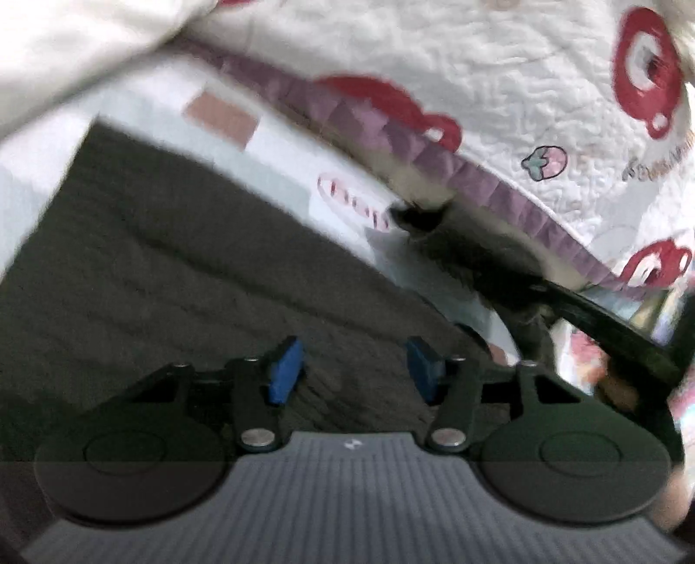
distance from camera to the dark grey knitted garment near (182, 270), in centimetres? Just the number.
16.2
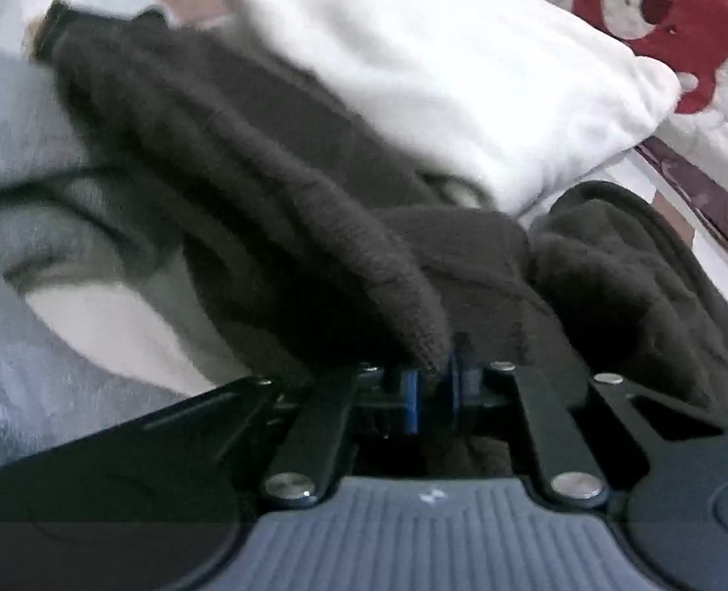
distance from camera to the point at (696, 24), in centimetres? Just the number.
39.9
